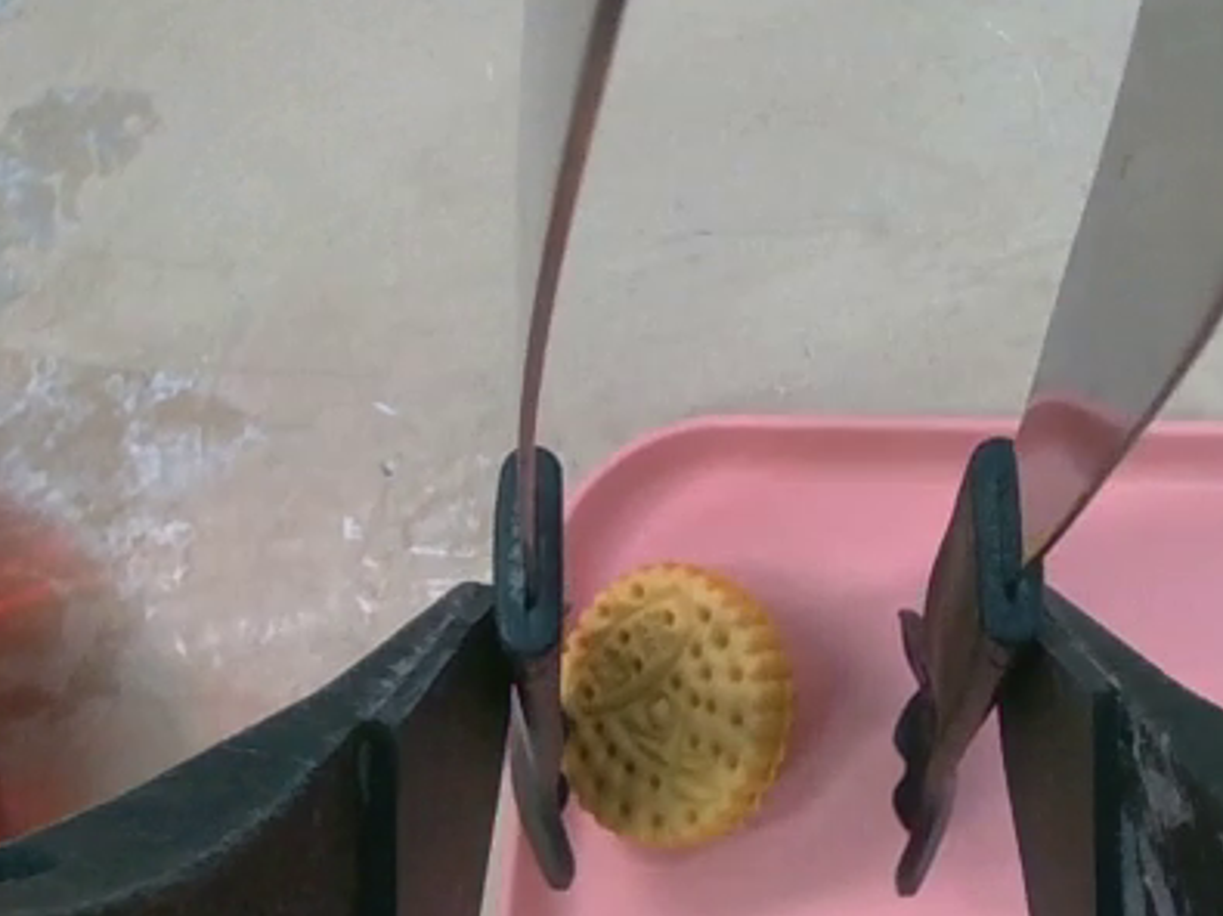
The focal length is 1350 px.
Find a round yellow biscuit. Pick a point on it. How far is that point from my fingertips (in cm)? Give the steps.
Where the fingertips would meet: pixel (753, 611), depth ≈ 15.0 cm
Round yellow biscuit: pixel (657, 793), depth ≈ 19.1 cm
Forward = object depth - fingertip depth = 19.1 - 15.0 = 4.1 cm
Right of the fingertips ≈ -1.4 cm
Down from the fingertips ≈ 3.0 cm
Total distance = √(forward² + right² + down²) = √(4.1² + (-1.4)² + 3.0²) = 5.3 cm
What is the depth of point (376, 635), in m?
0.263
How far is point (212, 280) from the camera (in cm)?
29.2
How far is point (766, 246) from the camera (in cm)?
27.3
